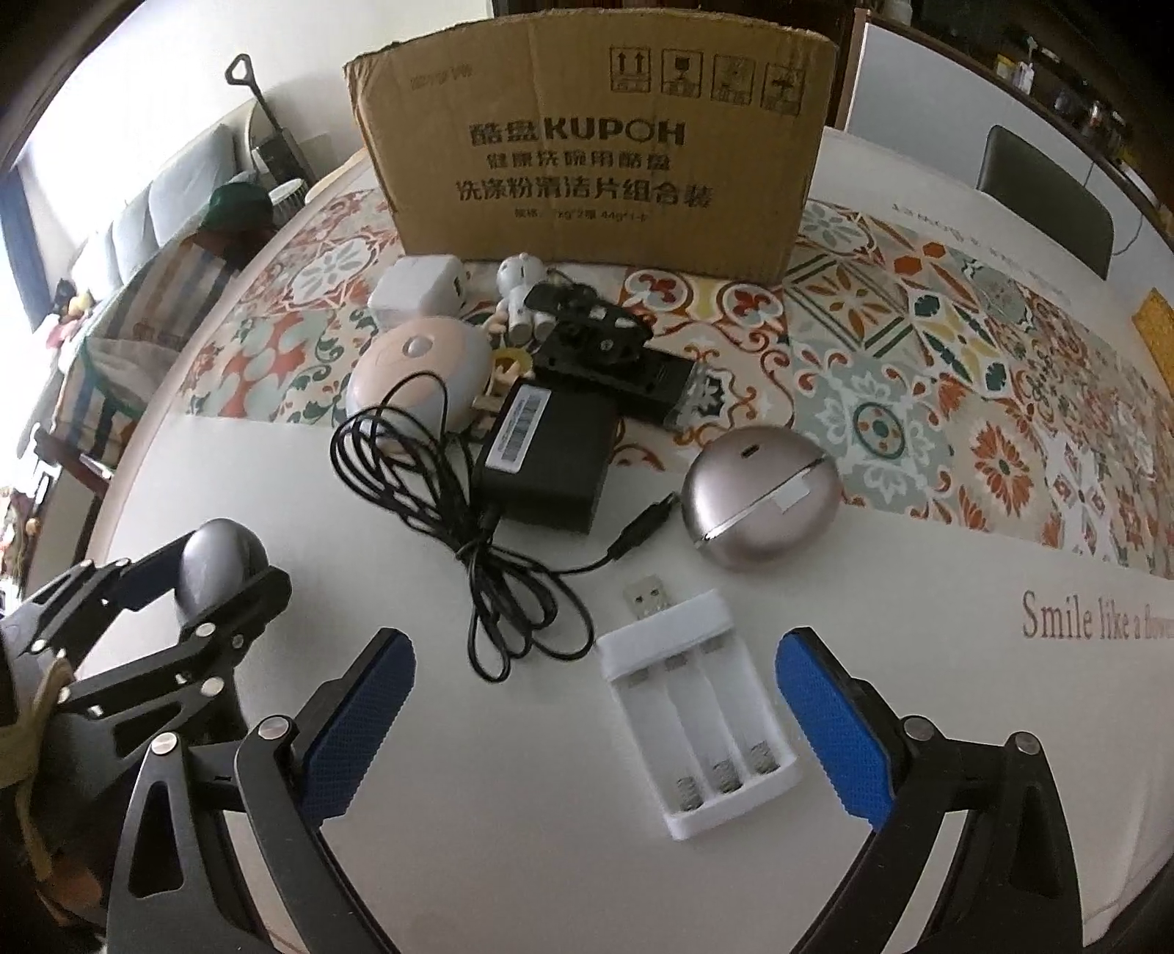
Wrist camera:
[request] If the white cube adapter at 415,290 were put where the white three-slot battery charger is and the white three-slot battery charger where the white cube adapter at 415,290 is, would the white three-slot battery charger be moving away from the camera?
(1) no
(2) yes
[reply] 2
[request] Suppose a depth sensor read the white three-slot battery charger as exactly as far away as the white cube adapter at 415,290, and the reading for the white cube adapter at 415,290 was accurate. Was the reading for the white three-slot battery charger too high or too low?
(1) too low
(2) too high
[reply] 2
